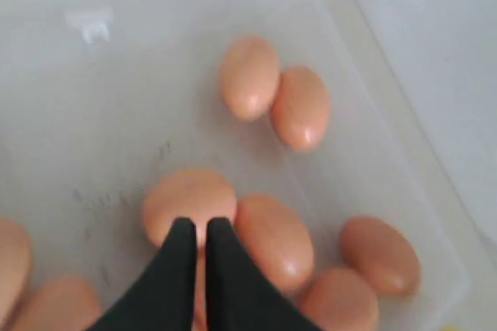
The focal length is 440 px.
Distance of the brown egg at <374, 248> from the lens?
Around 296 millimeters.
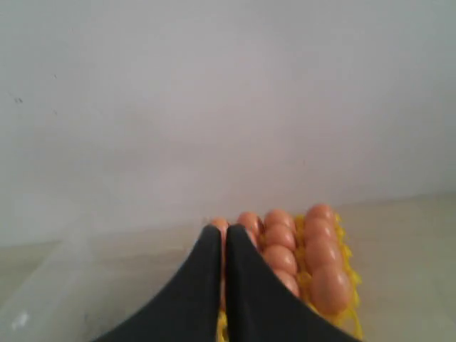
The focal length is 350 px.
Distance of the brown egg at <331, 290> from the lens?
Around 365 millimeters.
